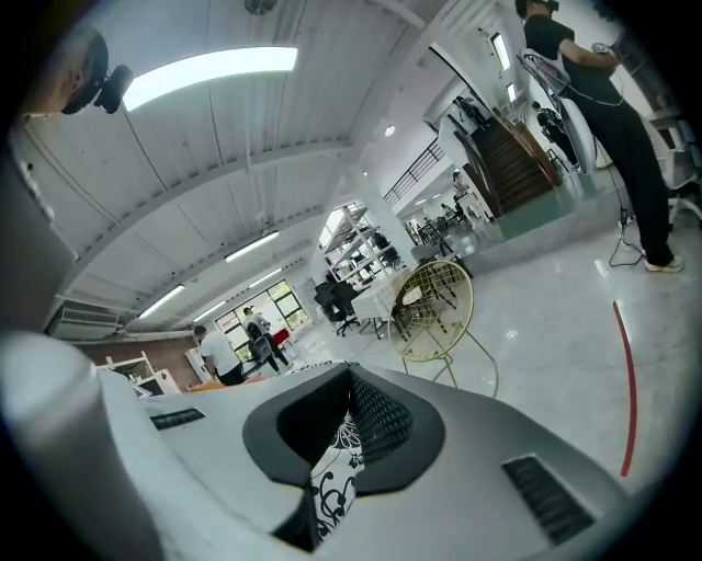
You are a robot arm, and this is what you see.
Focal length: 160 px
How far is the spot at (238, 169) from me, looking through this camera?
~139.6 cm.
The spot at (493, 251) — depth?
~158.4 cm.
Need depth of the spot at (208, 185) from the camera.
~129.3 cm.
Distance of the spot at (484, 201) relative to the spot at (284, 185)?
~365.5 cm.
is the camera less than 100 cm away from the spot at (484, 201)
Nope.
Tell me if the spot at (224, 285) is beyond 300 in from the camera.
Nope.
